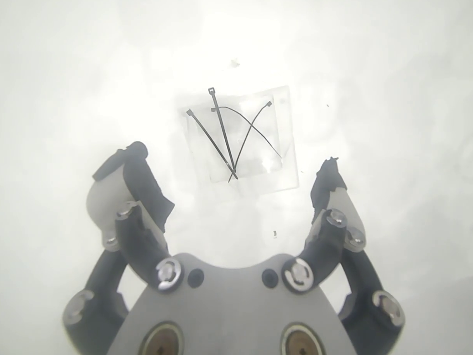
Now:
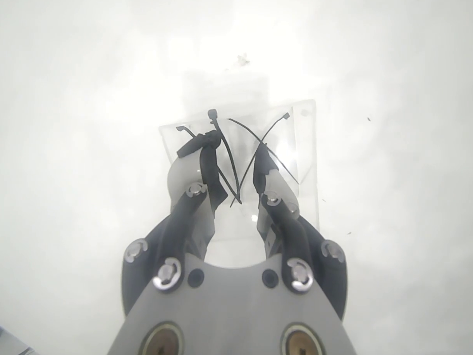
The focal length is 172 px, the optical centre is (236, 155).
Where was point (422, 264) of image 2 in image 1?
[378, 219]
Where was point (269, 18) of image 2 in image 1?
[253, 32]
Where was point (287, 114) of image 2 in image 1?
[270, 102]
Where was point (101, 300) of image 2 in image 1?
hidden
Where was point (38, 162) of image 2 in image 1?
[49, 152]
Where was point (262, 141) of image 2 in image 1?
[252, 124]
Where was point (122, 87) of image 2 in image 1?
[136, 83]
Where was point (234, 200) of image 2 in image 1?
[232, 176]
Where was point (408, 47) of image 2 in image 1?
[348, 54]
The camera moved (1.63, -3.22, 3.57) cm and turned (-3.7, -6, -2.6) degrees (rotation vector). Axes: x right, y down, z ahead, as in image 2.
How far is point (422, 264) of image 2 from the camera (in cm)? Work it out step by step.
Same point in image 1: (378, 219)
Lens distortion: small
Without the rotation = (378, 219) rotated by (3.7, 6, 2.6) degrees = (404, 219)
Disparity in y = 219 − 264 = -45 px
Pixels from centre = 219 − 155 = 64 px
Depth = (focal length × move down − pixels from centre × move ahead) / disparity = (172 × (-3.22) − 64 × 3.57) / (-45) = (-553.84 − 228.48) / (-45) = -782.32 / (-45) = 17.4 cm
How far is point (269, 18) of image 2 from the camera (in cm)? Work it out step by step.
Same point in image 1: (253, 32)
Lens distortion: small
Without the rotation = (253, 32) rotated by (3.7, 6, 2.6) degrees = (279, 13)
Disparity in x = 279 − 269 = 10 px
Pixels from centre = 279 − 236 = 43 px
Depth = (focal length × move right − pixels from centre × move ahead) / disparity = (172 × 1.63 − 43 × 3.57) / 10 = (280.36 − 153.51) / 10 = 126.85 / 10 = 12.7 cm
